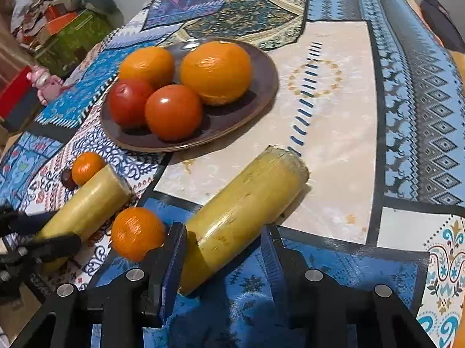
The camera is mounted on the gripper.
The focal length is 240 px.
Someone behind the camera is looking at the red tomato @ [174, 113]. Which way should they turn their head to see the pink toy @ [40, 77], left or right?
left
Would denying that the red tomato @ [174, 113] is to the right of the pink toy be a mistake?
yes
